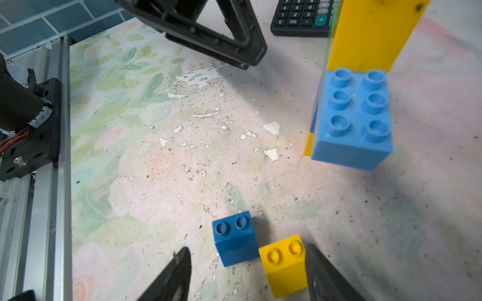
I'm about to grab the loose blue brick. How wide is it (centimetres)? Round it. ~3 centimeters
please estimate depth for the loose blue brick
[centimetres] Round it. ~13 centimeters
